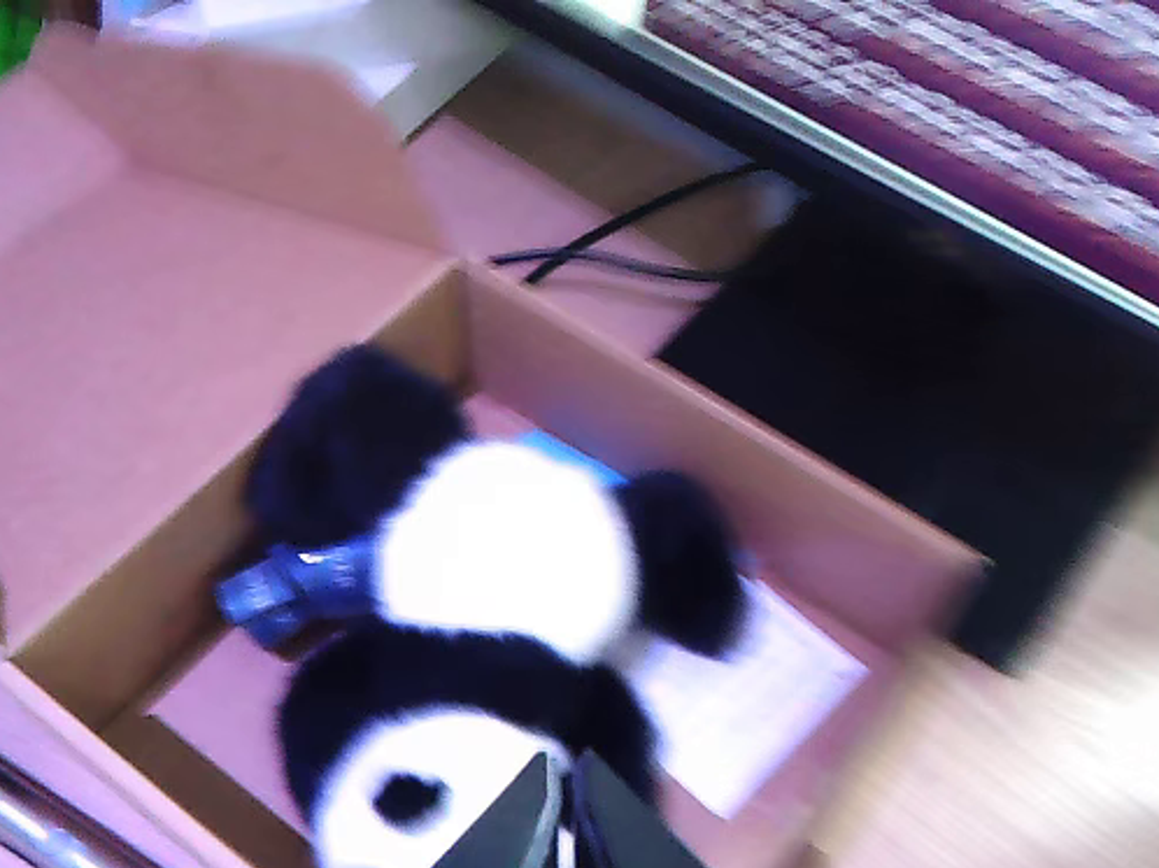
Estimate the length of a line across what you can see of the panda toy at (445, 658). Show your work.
Physical size ≈ 14.3 cm
Opposite edges: (240, 574), (655, 745)
Size in pixels = sqrt((655 - 240)^2 + (745 - 574)^2) = 449 px
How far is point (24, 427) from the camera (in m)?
0.34
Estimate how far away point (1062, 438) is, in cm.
42.2
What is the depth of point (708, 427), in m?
0.35
